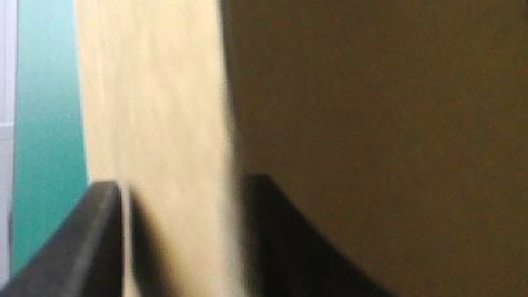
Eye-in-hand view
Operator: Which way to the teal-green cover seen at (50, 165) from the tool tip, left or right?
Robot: left
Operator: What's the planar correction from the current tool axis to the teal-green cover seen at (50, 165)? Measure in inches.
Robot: left 3.8 and down 7.4
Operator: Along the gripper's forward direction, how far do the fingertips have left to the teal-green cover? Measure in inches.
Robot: 13.5
